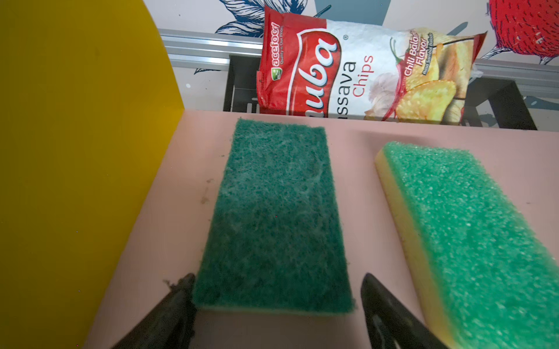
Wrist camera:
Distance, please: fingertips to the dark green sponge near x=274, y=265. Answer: 0.9 cm
